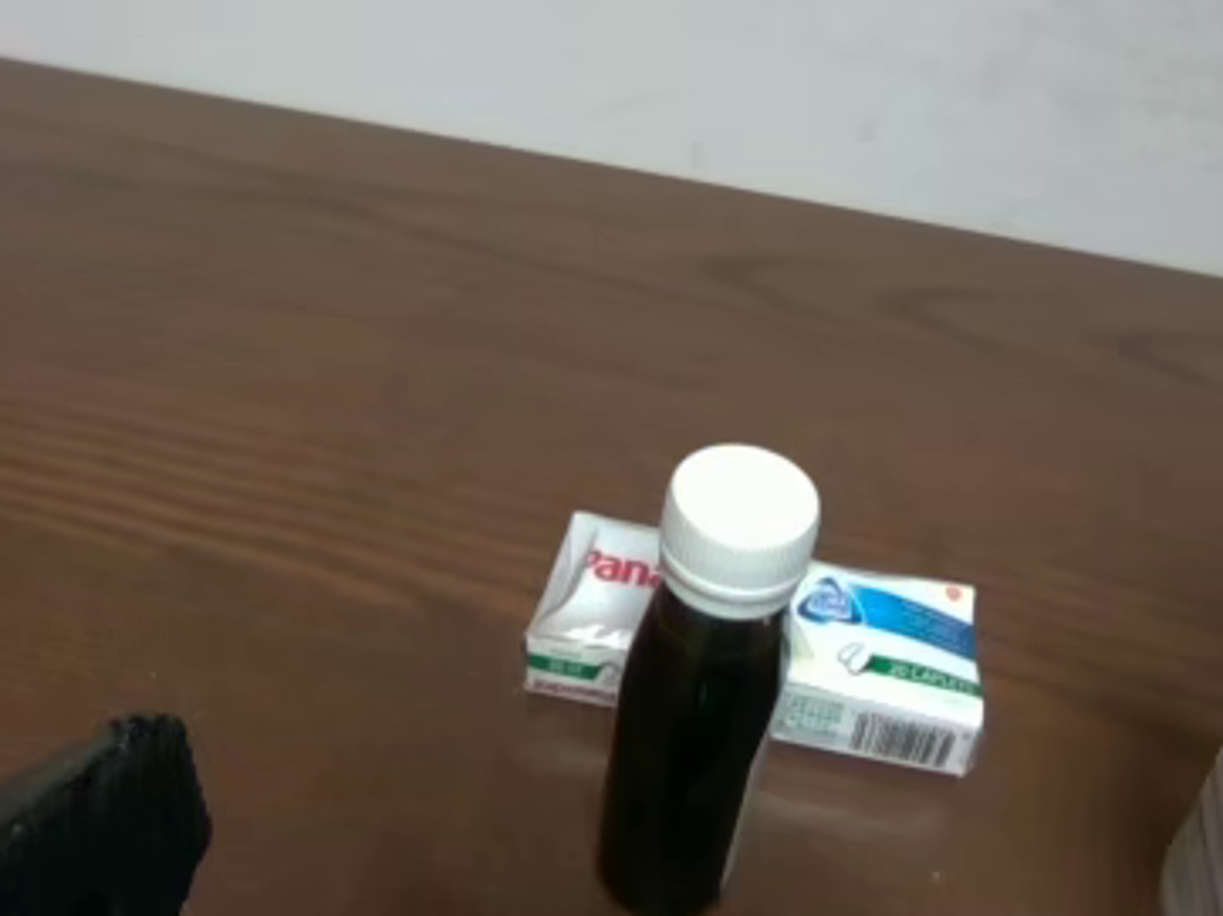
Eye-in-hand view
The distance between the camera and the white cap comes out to 20.9 cm.
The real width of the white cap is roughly 2.8 cm.
